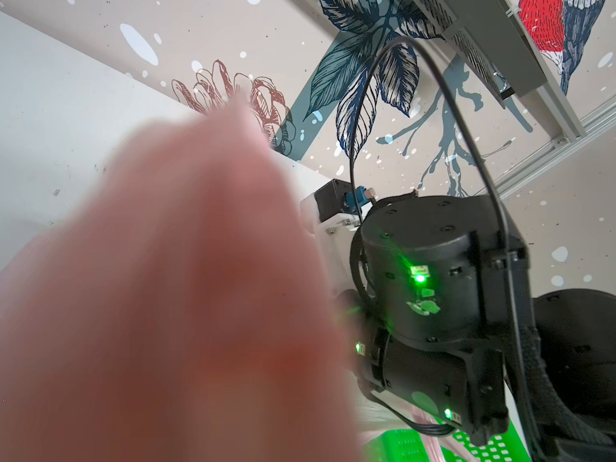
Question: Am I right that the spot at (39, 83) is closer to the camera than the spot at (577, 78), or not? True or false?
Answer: true

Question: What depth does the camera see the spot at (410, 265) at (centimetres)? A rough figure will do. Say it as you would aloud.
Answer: fourteen centimetres

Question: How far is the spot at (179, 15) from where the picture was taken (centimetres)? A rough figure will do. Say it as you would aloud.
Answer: forty-two centimetres

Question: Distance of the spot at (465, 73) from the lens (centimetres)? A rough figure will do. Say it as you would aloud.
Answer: sixty-one centimetres

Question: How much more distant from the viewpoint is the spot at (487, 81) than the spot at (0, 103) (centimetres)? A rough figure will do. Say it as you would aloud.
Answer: sixteen centimetres

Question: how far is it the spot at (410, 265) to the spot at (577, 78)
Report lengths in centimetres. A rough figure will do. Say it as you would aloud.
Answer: eighty-two centimetres

